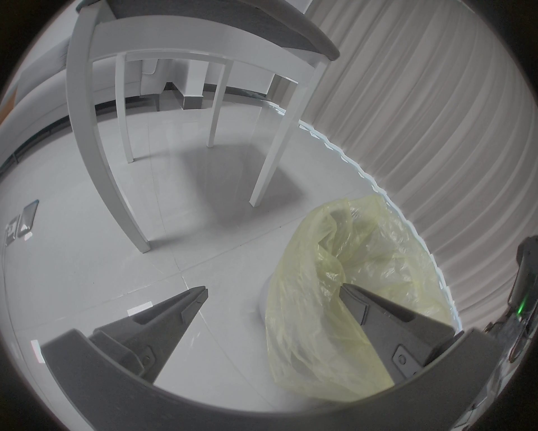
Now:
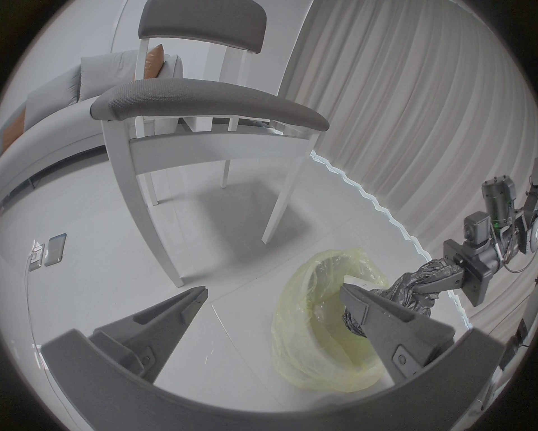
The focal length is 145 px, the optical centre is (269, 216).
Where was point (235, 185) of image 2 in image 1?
[223, 146]
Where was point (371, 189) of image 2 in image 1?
[370, 169]
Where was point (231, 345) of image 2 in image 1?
[204, 329]
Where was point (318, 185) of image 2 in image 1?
[315, 156]
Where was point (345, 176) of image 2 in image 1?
[343, 154]
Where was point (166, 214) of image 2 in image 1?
[141, 171]
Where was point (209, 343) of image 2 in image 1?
hidden
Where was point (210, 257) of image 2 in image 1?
[186, 219]
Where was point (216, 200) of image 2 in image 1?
[200, 159]
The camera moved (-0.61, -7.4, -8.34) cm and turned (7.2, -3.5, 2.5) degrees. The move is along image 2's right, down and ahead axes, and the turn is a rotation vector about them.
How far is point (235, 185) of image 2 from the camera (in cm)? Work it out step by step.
In image 1: (223, 146)
Lens distortion: too large to triangulate
Estimated depth: about 76.0 cm
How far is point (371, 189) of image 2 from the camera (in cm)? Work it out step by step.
In image 1: (370, 169)
Lens distortion: too large to triangulate
Estimated depth: about 120.6 cm
